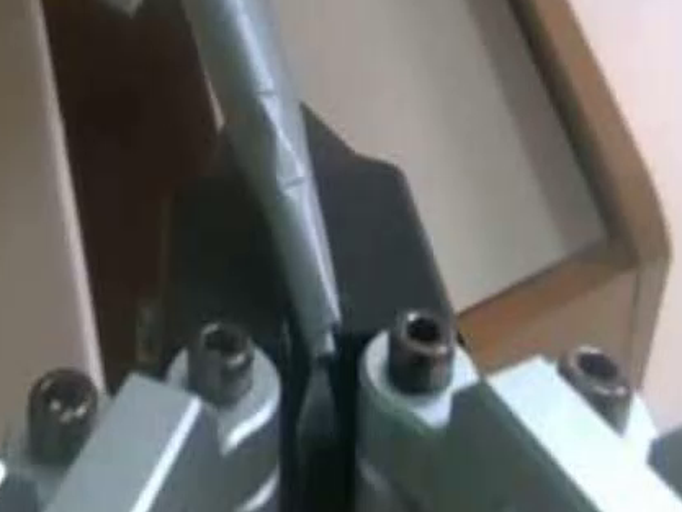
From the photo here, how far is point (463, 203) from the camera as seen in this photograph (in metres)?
0.367

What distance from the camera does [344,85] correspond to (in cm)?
39.6

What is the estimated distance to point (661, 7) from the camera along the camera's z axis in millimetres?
709

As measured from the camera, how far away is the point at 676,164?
2.224 ft

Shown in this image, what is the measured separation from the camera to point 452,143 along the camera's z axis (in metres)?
0.376

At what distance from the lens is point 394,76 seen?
0.391 m

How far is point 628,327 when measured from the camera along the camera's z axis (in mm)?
392

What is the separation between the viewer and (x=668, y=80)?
0.694 metres

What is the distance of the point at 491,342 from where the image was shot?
352 millimetres
